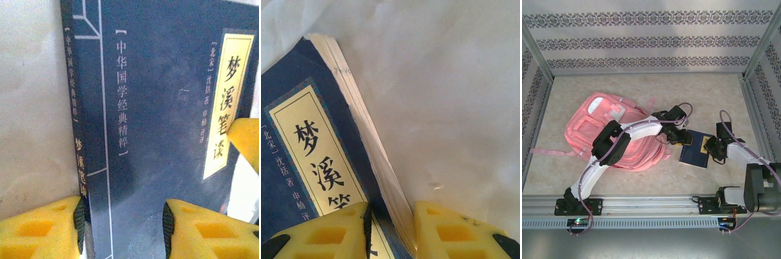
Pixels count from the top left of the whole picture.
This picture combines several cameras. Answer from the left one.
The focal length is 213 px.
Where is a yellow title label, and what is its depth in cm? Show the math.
Location: (226, 102)
Endpoints: (218, 170), (239, 33)
Size in the image = √((239 − 218)² + (170 − 33)²) = 139 px
Actual size ≈ 9.3 cm
Distance from the camera = focal length × actual size / size in the image = 213 × 9.3 / 139 = 14.3 cm
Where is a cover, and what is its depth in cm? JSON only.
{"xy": [159, 107], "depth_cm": 9.8}
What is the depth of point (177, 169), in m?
0.12
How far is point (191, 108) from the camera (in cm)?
11.4
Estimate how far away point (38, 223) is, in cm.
7.2
